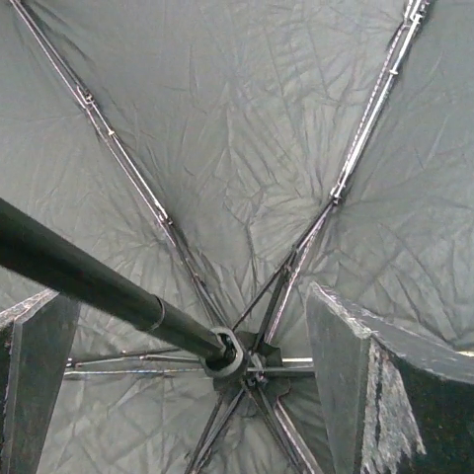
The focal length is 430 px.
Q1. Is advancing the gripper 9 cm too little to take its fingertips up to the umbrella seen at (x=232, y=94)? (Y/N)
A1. Y.

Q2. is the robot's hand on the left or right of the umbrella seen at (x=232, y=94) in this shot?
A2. Left.

